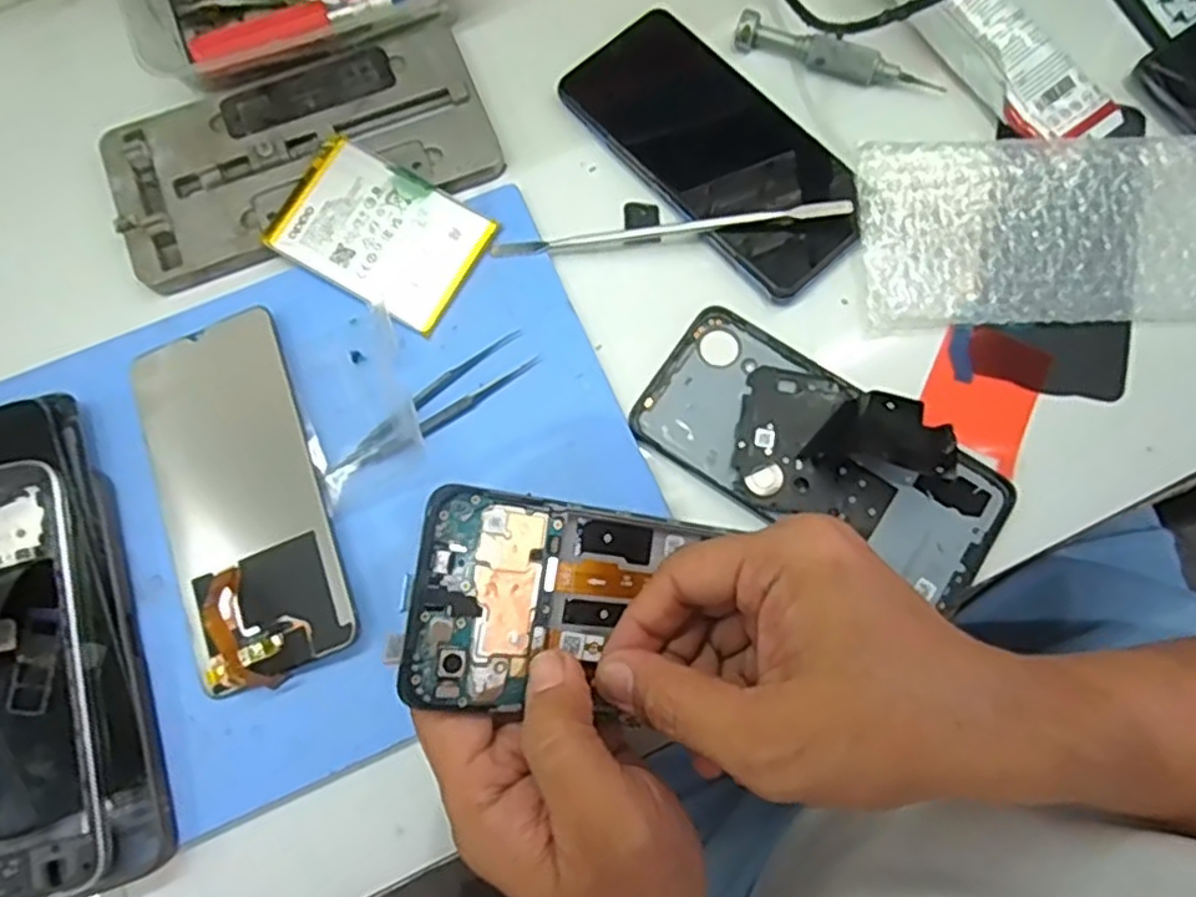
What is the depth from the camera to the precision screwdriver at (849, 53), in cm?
39.9
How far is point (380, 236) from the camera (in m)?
0.365
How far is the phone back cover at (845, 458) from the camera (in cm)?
35.4
